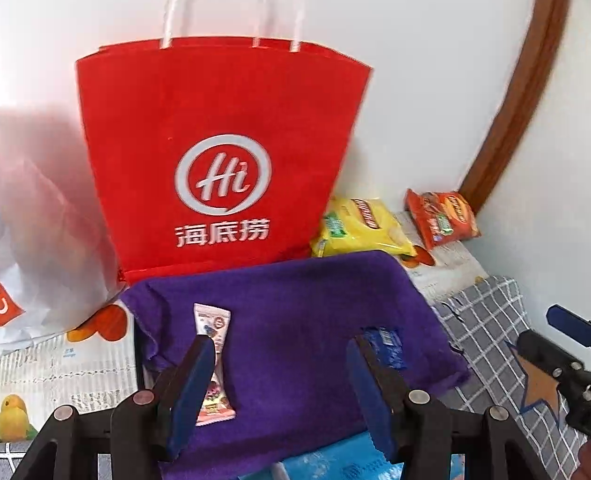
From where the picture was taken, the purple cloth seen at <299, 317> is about 32 centimetres away.
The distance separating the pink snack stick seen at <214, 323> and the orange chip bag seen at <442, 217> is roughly 45 centimetres.
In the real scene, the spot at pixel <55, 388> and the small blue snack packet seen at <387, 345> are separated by 37 centimetres, point to point.
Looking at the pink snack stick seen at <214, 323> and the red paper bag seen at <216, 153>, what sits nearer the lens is the red paper bag.
